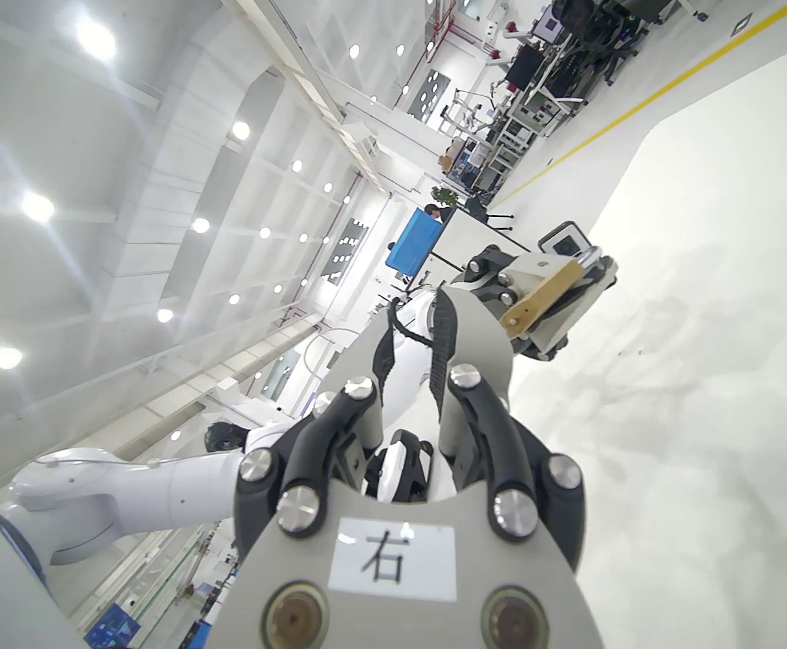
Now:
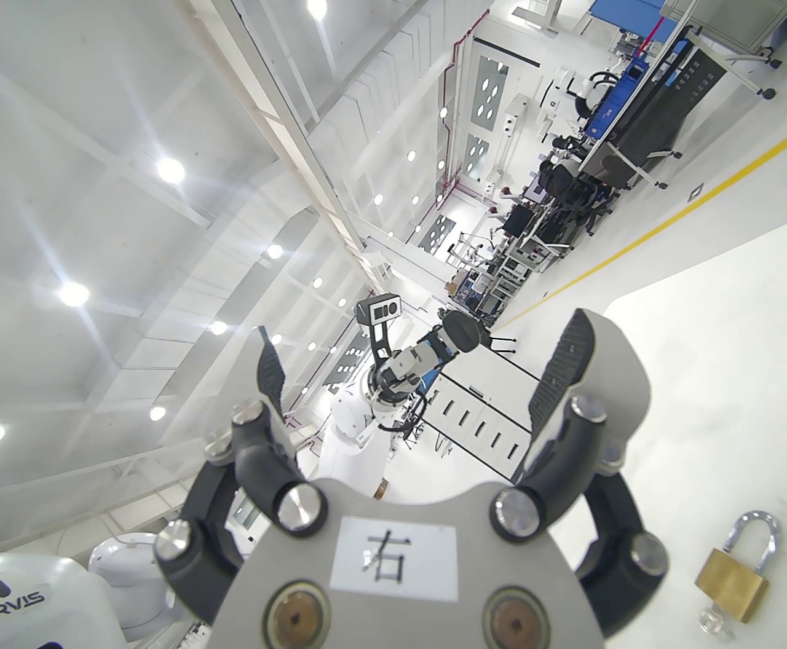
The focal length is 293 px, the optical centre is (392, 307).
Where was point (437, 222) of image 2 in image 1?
[428, 80]
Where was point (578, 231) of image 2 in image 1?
[595, 80]
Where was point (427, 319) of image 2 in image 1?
[420, 201]
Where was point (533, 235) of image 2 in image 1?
[542, 86]
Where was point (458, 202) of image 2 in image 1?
[454, 51]
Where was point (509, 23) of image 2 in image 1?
out of view
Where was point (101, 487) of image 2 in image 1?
[129, 390]
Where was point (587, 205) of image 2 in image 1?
[609, 44]
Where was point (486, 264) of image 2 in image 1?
[484, 130]
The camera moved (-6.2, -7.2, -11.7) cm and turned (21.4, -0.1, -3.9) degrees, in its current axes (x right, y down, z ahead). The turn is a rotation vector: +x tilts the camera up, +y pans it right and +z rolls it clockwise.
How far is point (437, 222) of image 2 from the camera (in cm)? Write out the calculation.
Same point in image 1: (428, 80)
Lens distortion: too large to triangulate
Estimated depth ≈ 656.6 cm
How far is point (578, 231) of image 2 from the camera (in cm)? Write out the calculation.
Same point in image 1: (595, 80)
Lens distortion: too large to triangulate
Estimated depth ≈ 448.9 cm
